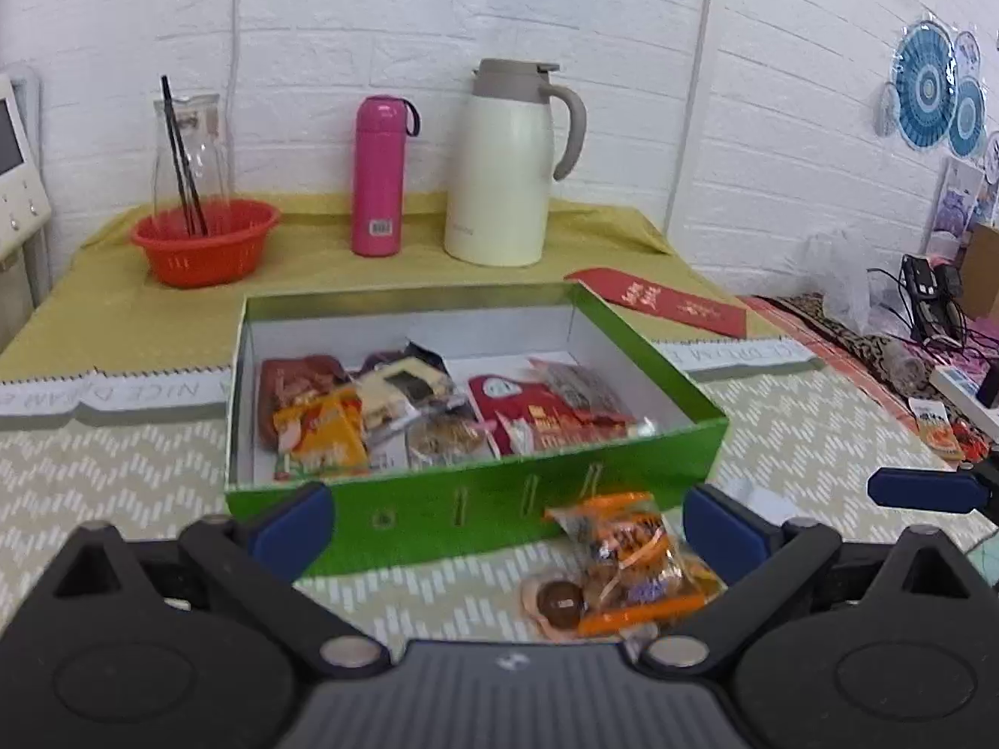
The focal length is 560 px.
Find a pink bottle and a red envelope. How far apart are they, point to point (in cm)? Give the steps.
Pink bottle: at (380, 136), depth: about 61.1 cm
Red envelope: at (622, 289), depth: about 66.2 cm
Offset in the image plane: about 33.8 cm
Depth offset = 66.2 - 61.1 = 5.1 cm
Total distance = sqrt(offset in the image plane^2 + depth offset^2) = sqrt(33.8^2 + 5.1^2) = 34.2 cm
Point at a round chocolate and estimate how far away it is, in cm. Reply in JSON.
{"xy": [560, 600], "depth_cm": 25.7}
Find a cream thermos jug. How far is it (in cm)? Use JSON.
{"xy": [497, 207], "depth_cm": 66.1}
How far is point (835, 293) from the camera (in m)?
0.946
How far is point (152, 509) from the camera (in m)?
0.272
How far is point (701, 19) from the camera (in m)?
0.722
